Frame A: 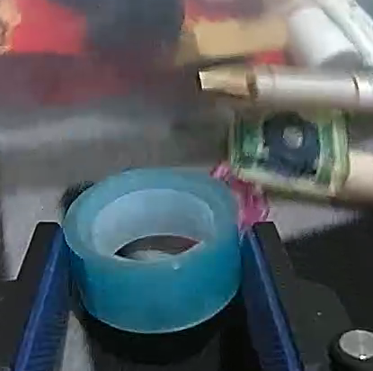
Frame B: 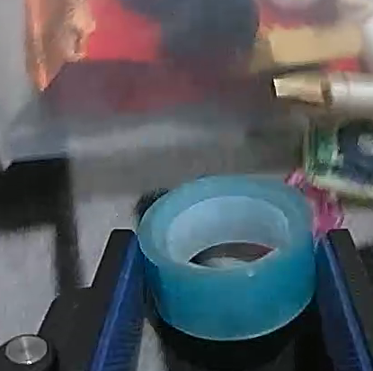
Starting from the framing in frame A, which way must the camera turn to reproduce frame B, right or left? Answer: Left
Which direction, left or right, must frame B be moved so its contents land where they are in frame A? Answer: Left
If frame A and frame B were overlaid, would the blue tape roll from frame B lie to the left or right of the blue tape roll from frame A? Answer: Right
